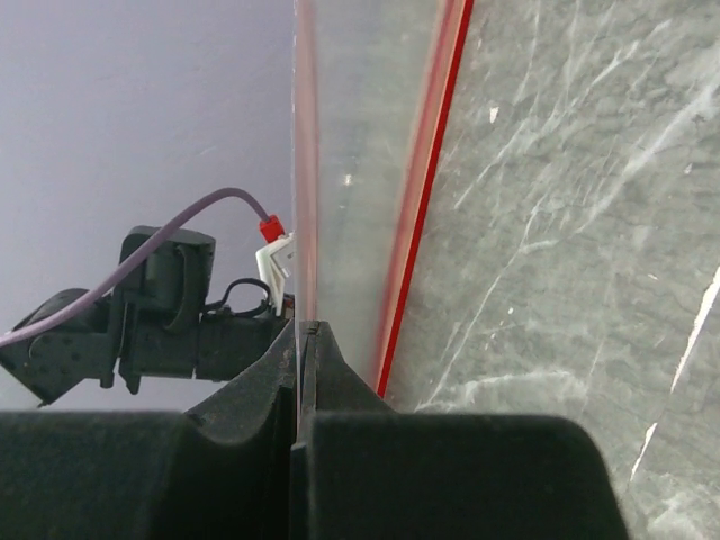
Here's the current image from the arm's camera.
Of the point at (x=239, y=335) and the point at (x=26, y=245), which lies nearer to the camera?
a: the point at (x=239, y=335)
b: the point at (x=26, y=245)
a
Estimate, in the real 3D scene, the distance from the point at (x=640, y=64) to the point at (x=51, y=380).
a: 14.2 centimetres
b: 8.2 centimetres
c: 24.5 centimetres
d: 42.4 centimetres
d
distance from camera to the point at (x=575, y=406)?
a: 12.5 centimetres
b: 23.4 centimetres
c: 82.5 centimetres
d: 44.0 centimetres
b
